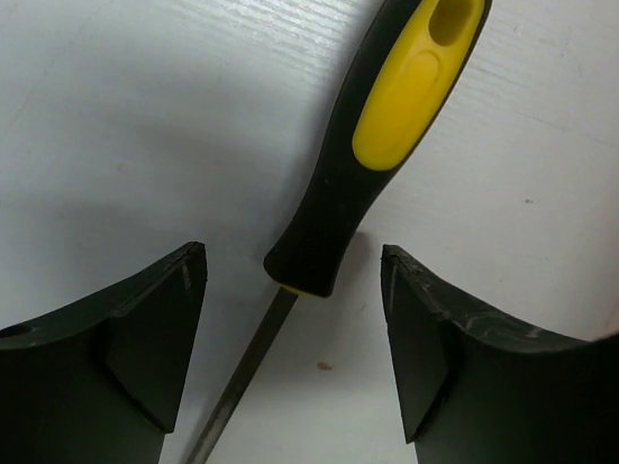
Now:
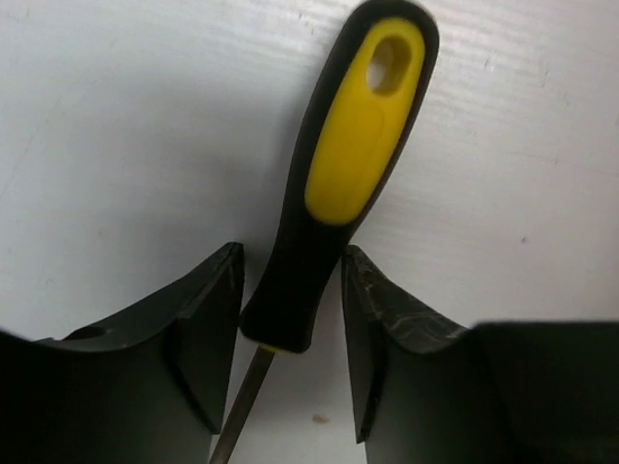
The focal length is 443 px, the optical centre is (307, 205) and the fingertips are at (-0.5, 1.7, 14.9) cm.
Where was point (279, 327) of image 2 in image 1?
[306, 270]
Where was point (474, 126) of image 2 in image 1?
[497, 88]
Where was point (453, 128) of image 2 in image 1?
[478, 89]
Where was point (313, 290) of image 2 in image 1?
[346, 232]
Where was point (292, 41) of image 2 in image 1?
out of view
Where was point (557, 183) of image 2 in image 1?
[562, 149]
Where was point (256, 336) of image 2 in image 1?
[280, 278]
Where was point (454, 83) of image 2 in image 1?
[484, 46]
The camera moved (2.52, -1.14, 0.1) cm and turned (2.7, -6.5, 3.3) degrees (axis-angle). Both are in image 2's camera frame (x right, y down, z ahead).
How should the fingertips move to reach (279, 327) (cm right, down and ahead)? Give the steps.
Match in image 1: (306, 270)
Lens distortion: small
With the camera's turn undone = (306, 270) rotated by (-2.7, 6.5, -3.3) degrees = (361, 291)
Parallax in x = 361 - 279 = 82 px
Pixels from centre = 361 - 307 = 54 px
Depth = (focal length * move right - pixels from centre * move ahead) / parallax = (443 * 2.52 - 54 * 0.1) / 82 = (1116.36 - 5.4) / 82 = 1110.96 / 82 = 13.5 cm
Right of the camera = (x - centre x) * depth / focal length = (279 - 307) * 13.5 / 443 = -0.9 cm
Down from the camera = (y - centre y) * depth / focal length = (327 - 205) * 13.5 / 443 = 3.7 cm
From the fingertips = (right, down, depth) - fingertips = (-0.9, 3.7, 13.5) - (-0.5, 1.7, 14.9) = (-0.4, 2.0, -1.4) cm
Between the fingers? maybe
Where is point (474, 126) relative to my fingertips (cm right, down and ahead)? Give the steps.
Match in image 1: (497, 88)
Lens distortion: small
With the camera's turn undone = (497, 88) rotated by (-2.7, 6.5, -3.3) degrees = (550, 91)
Parallax in x = 550 - 474 = 76 px
Pixels from centre = 550 - 307 = 243 px
Depth = (focal length * move right - pixels from centre * move ahead) / parallax = (443 * 2.52 - 243 * 0.1) / 76 = (1116.36 - 24.3) / 76 = 1092.06 / 76 = 14.4 cm
Right of the camera = (x - centre x) * depth / focal length = (474 - 307) * 14.4 / 443 = 5.4 cm
Down from the camera = (y - centre y) * depth / focal length = (126 - 205) * 14.4 / 443 = -2.6 cm
From the fingertips = (right, down, depth) - fingertips = (5.4, -2.6, 14.4) - (-0.5, 1.7, 14.9) = (5.9, -4.3, -0.5) cm
Between the fingers? no
